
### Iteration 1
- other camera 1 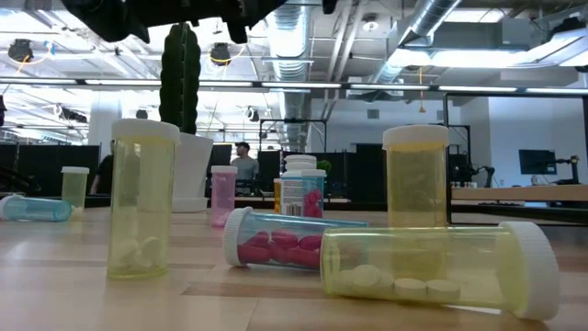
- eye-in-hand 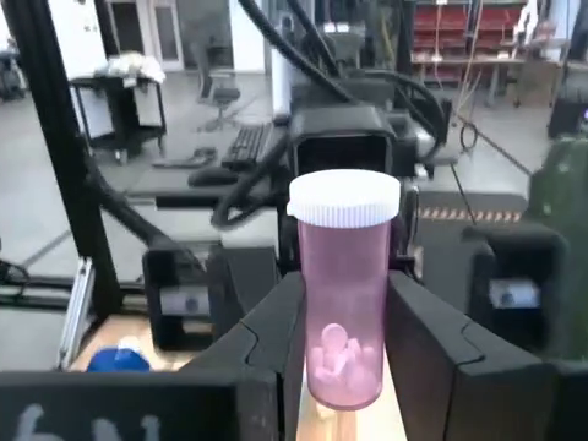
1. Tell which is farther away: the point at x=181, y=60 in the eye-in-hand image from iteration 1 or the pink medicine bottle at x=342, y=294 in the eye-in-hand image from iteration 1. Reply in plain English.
The point at x=181, y=60 in the eye-in-hand image from iteration 1 lies farther out.
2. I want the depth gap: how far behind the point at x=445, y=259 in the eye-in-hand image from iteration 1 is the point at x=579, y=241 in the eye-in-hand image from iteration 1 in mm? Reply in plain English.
The point at x=579, y=241 in the eye-in-hand image from iteration 1 is 106 mm farther back.

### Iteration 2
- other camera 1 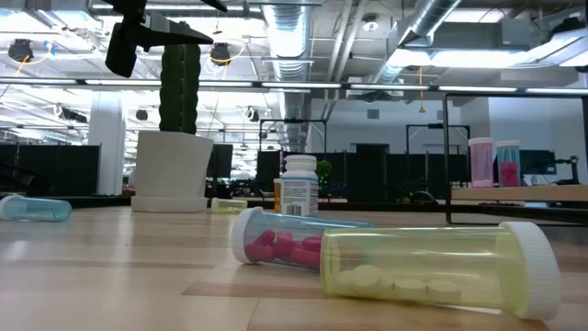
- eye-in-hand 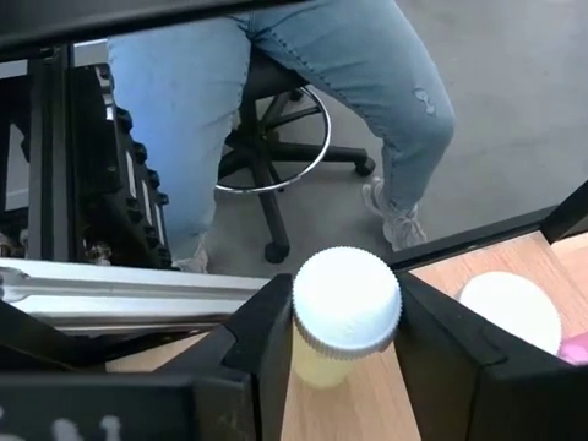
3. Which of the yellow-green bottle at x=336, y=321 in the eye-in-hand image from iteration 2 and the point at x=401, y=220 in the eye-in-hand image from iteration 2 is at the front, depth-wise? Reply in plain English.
The yellow-green bottle at x=336, y=321 in the eye-in-hand image from iteration 2 sits closer.
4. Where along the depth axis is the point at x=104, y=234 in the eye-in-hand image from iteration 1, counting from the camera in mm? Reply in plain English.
The point at x=104, y=234 in the eye-in-hand image from iteration 1 sits about 591 mm away.
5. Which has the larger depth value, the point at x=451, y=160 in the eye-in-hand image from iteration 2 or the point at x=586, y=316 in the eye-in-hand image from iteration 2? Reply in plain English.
The point at x=451, y=160 in the eye-in-hand image from iteration 2 is more distant.
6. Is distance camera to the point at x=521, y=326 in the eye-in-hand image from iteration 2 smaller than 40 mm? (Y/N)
N
